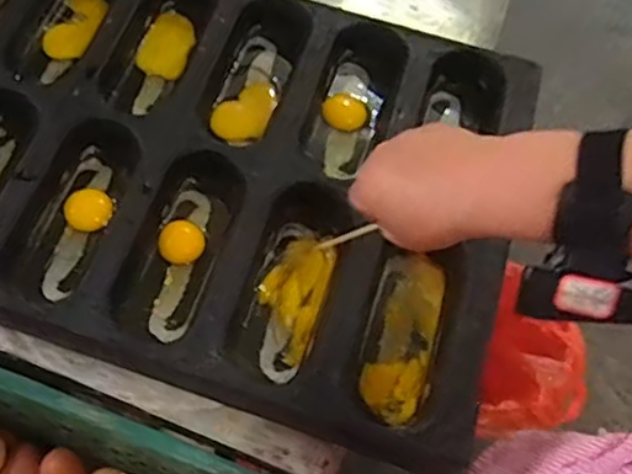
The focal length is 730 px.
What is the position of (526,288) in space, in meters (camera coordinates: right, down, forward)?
(0.118, 0.030, 0.435)

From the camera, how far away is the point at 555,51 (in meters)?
2.047

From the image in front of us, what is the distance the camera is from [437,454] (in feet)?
1.764

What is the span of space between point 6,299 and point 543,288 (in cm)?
37.8

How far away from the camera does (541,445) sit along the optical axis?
0.644m

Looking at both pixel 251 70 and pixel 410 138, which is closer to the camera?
pixel 410 138

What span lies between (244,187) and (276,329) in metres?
0.126

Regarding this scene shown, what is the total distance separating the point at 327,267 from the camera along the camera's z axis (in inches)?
24.19

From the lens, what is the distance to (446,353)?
57.6cm

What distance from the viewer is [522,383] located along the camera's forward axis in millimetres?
1140

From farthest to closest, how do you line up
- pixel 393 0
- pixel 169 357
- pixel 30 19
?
pixel 393 0
pixel 30 19
pixel 169 357

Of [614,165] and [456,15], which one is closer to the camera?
[614,165]

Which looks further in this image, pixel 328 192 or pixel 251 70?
pixel 251 70

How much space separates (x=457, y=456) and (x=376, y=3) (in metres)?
0.498

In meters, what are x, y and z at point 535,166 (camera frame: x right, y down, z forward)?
(0.116, -0.037, 0.415)

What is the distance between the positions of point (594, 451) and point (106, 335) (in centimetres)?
34.2

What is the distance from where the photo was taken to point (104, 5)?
2.410ft

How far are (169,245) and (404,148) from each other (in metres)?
0.232

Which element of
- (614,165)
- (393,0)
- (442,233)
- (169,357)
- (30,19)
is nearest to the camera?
(614,165)

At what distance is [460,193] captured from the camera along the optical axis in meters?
0.436

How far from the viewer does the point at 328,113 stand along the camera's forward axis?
2.314 feet

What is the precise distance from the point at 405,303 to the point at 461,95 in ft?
0.770

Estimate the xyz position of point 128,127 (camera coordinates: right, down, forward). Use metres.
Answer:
(-0.161, -0.094, 0.615)
